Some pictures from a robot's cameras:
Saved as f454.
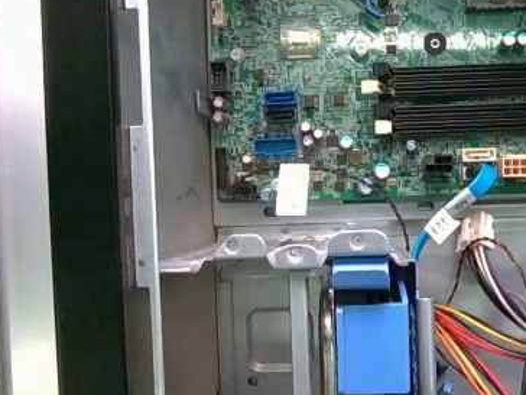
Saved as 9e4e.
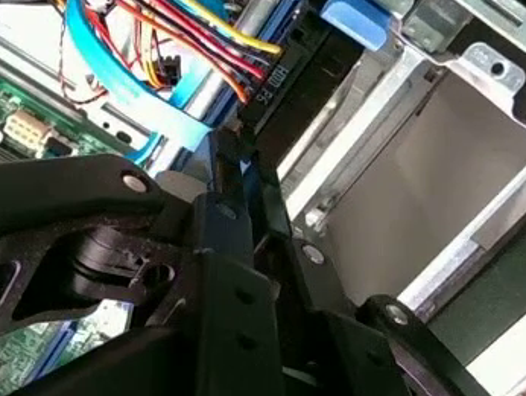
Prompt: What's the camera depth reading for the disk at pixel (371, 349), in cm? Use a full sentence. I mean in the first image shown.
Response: In camera coordinates, the disk at pixel (371, 349) has a depth of 16.2 centimetres.

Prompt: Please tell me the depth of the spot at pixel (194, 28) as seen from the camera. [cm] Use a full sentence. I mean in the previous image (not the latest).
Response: The spot at pixel (194, 28) sits 29.6 centimetres from the camera.

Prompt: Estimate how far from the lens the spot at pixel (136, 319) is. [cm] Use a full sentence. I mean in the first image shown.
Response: Along the camera's viewing axis, the spot at pixel (136, 319) is 16.2 centimetres out.

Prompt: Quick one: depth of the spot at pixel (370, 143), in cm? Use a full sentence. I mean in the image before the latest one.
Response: The camera is separated from the spot at pixel (370, 143) by 30.1 centimetres.

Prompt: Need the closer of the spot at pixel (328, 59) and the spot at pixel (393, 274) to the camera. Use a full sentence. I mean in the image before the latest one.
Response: Of the spot at pixel (328, 59) and the spot at pixel (393, 274), the one in front from the camera's view is the spot at pixel (393, 274).

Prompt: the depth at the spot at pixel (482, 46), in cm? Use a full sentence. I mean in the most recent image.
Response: The z-distance from the camera to the spot at pixel (482, 46) is 15.6 centimetres.

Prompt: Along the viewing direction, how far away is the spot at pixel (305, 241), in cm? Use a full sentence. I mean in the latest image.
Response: The estimated depth of the spot at pixel (305, 241) from the camera is 13.5 centimetres.

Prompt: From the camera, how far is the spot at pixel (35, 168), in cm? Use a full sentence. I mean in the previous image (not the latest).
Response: Along the camera's viewing axis, the spot at pixel (35, 168) is 35.4 centimetres out.

